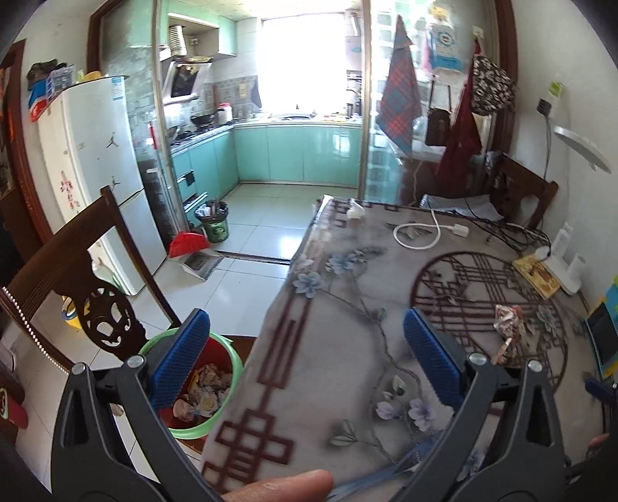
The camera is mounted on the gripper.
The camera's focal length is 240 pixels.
Work out how far the spot at pixel (318,104) is from the camera's viewpoint. Roughly is fine.
=> The spot at pixel (318,104) sits 2.60 metres from the camera.
Compute the depth of the spot at pixel (289,134) in camera coordinates. Roughly is fine.
=> From the lens, the spot at pixel (289,134) is about 2.46 metres away.
What depth does the camera see the spot at pixel (357,406) at? Roughly is fine.
=> The spot at pixel (357,406) sits 0.26 metres from the camera.
what depth is the spot at pixel (386,422) at
Roughly is fine.
=> In this image, the depth of the spot at pixel (386,422) is roughly 0.23 metres.
Find the depth of the spot at pixel (115,143). Roughly is fine.
=> From the lens, the spot at pixel (115,143) is about 1.00 metres away.
How far off is the spot at pixel (227,243) from whoever took this picture? Roughly is fine.
=> The spot at pixel (227,243) has a depth from the camera of 1.85 metres.
